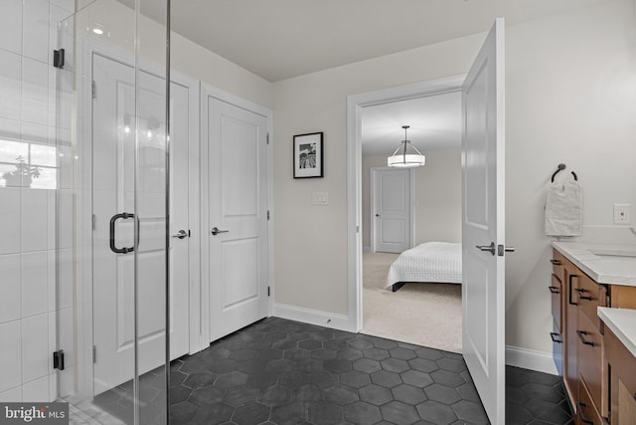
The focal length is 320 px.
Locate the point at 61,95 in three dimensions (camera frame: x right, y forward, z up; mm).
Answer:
(-1254, 1570, 572)

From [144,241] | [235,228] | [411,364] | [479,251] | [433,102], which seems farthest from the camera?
[433,102]

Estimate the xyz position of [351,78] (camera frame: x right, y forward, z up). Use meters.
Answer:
(0.30, 2.95, 1.23)

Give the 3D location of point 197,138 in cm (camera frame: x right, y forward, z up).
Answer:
(-97, 257, 59)

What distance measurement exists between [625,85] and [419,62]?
133 centimetres

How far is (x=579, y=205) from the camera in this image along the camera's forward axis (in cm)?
207

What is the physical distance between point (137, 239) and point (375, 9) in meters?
2.00

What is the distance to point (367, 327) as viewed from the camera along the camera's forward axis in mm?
3037

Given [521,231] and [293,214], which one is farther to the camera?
[293,214]

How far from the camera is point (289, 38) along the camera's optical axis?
250 cm

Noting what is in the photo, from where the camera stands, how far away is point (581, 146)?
2113mm

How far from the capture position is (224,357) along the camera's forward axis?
2.45 meters

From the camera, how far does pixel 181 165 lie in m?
2.46

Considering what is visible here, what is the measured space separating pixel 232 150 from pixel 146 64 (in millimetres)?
1626

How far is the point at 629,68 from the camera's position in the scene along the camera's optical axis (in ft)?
6.60

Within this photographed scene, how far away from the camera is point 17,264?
147 cm

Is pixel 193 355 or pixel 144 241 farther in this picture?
pixel 193 355

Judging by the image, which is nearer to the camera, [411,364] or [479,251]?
[479,251]

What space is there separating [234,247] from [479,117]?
2203 millimetres

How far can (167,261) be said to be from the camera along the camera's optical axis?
4.08 feet

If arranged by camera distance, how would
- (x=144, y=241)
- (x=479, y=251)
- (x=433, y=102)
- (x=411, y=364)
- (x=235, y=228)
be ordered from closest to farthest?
1. (x=144, y=241)
2. (x=479, y=251)
3. (x=411, y=364)
4. (x=235, y=228)
5. (x=433, y=102)

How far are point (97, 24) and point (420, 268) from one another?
396 cm

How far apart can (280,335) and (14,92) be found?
239 cm
